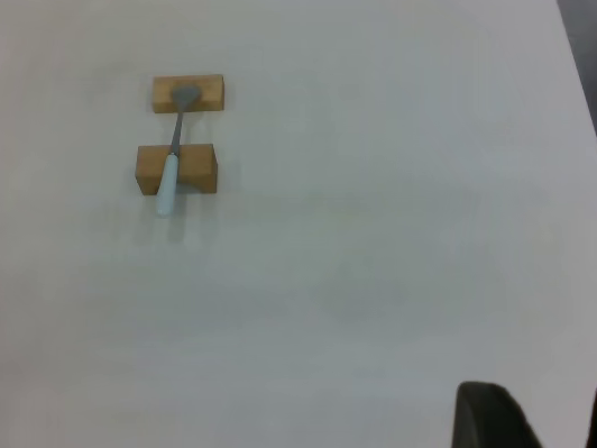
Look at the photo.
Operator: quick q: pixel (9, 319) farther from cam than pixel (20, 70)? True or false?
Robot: false
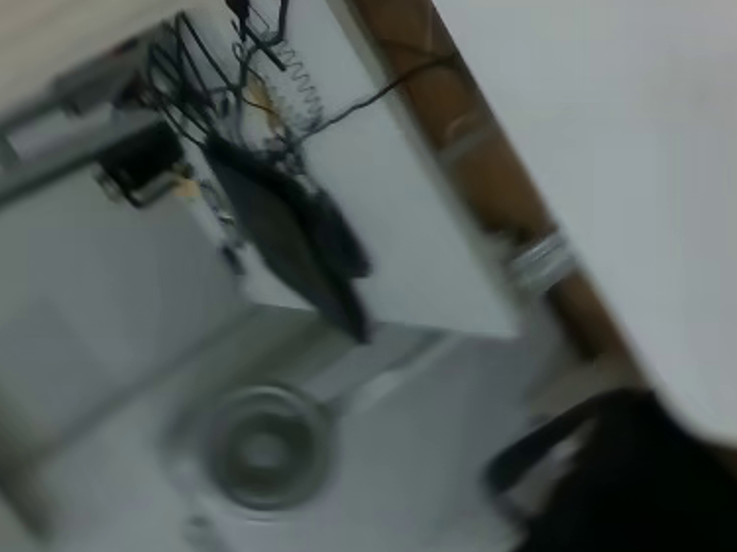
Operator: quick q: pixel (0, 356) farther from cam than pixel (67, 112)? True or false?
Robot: true
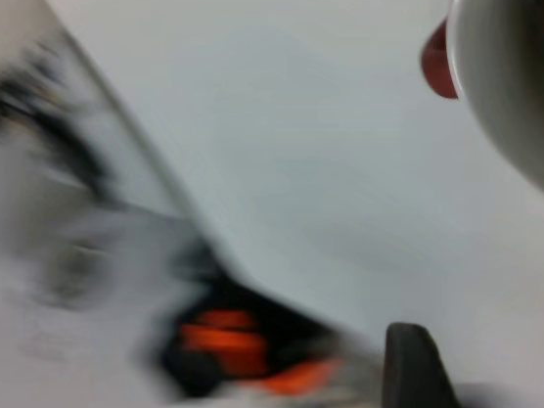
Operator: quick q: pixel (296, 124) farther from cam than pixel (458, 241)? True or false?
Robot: true
